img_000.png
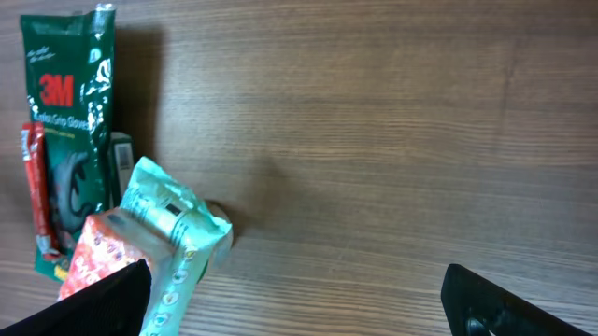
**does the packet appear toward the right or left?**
Left.

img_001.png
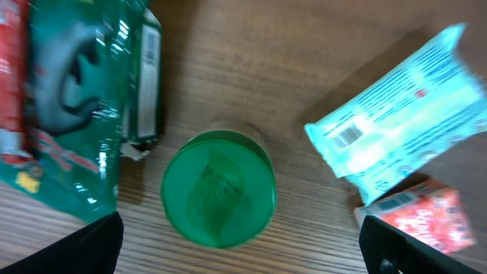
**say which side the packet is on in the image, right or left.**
Right.

